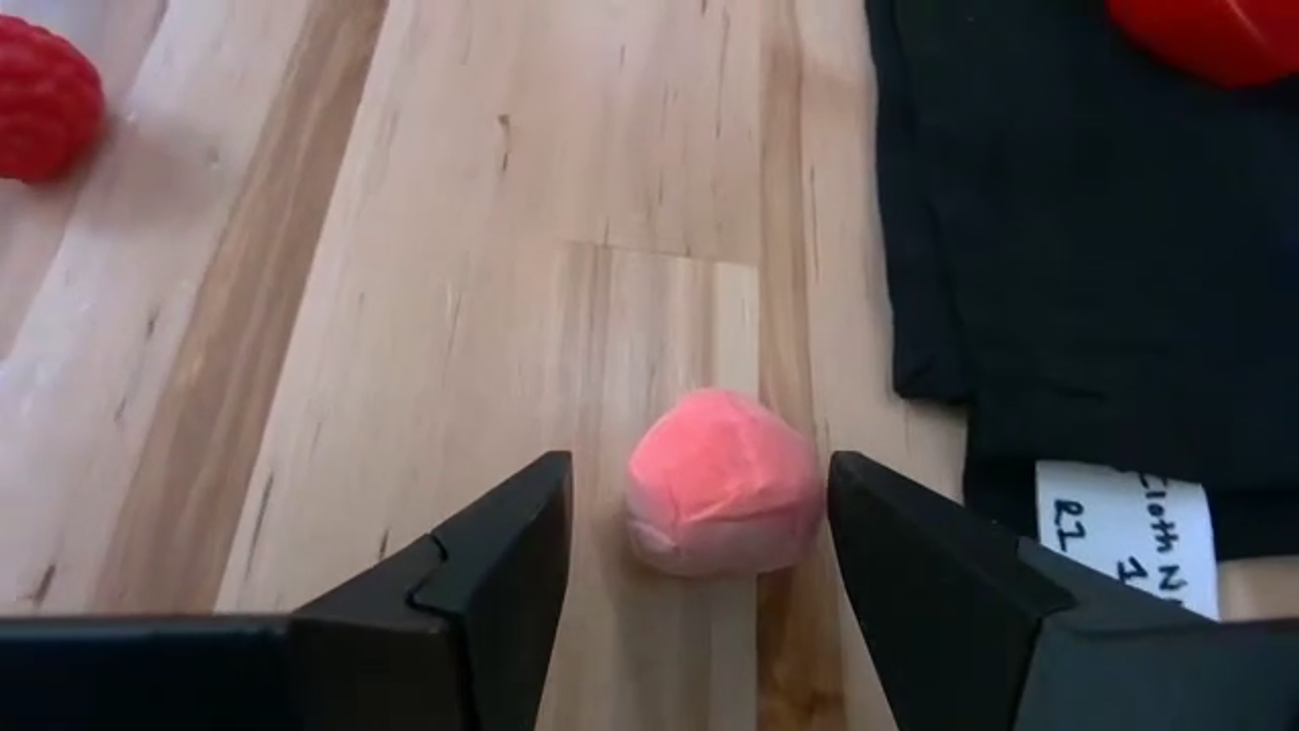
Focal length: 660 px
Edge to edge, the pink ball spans 1.1 inches.
